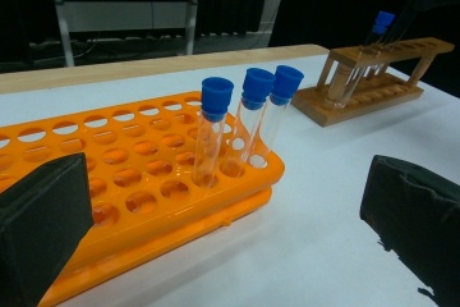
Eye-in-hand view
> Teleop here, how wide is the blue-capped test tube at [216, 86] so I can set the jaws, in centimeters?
Around 1.4 cm.
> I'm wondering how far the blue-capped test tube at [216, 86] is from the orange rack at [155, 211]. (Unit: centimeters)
Around 7.7 cm.
